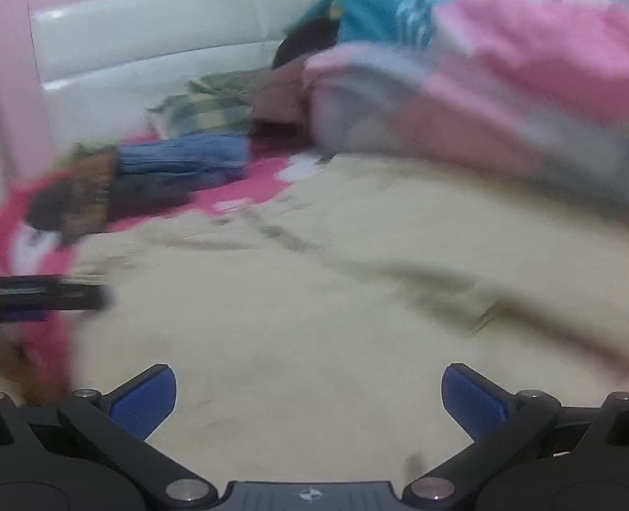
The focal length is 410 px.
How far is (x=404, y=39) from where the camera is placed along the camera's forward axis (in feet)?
1.69

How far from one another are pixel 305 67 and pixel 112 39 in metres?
0.57

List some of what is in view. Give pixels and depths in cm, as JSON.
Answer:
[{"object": "beige trousers", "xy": [315, 287], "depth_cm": 30.4}]

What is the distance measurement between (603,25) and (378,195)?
32.9cm

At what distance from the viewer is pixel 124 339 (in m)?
0.27

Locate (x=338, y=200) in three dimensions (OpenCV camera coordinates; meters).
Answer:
(0.027, -0.063, 0.475)

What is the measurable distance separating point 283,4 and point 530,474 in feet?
4.48

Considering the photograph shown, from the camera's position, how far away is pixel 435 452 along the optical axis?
179 millimetres

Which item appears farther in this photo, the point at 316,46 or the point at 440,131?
the point at 316,46

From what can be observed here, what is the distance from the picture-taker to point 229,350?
253 mm

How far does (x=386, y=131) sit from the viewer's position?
54.3cm

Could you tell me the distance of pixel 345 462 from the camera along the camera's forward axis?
181 mm

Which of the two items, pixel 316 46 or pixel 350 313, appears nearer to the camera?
pixel 350 313

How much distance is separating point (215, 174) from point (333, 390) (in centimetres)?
45.4

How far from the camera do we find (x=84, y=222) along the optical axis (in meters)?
0.47

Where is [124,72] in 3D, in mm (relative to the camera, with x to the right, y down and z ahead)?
(-469, -458, 902)

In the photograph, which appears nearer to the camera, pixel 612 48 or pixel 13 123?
pixel 612 48

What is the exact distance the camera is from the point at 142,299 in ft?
1.00
